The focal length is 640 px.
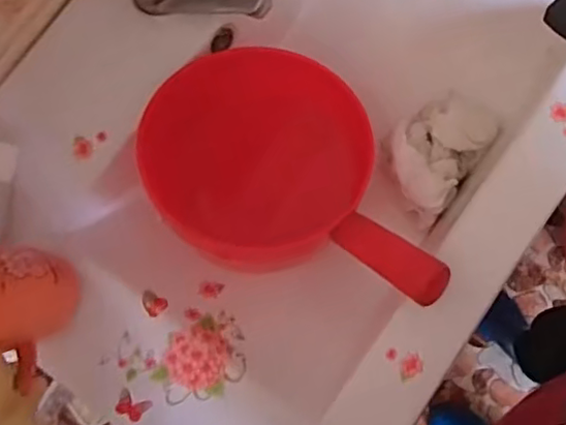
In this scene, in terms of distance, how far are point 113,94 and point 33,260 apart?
0.200 meters

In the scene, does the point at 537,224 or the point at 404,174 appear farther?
the point at 404,174

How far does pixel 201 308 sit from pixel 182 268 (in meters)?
0.043

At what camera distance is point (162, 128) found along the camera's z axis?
0.564 meters

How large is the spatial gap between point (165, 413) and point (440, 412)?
89.4cm

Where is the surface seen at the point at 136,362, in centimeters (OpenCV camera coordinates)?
(-10.8, 11.7, 56.9)

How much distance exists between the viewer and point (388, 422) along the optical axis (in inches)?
20.25

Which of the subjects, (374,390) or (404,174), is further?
(404,174)

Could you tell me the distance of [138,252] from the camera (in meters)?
0.600

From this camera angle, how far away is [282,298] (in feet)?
2.046

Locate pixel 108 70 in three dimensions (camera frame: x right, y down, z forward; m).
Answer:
(-0.159, -0.139, 0.669)

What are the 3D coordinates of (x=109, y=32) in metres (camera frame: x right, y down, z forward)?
(-0.158, -0.175, 0.664)

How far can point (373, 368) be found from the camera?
52.2cm

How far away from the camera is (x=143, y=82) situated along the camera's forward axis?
0.691 meters

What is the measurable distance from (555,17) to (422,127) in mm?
211

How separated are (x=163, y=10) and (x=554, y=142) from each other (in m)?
0.365

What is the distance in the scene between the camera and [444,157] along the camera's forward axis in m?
0.586

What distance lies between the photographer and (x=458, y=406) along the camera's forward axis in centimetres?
131.5

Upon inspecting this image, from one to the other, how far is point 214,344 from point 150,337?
0.165ft

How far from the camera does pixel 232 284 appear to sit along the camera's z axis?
0.621m
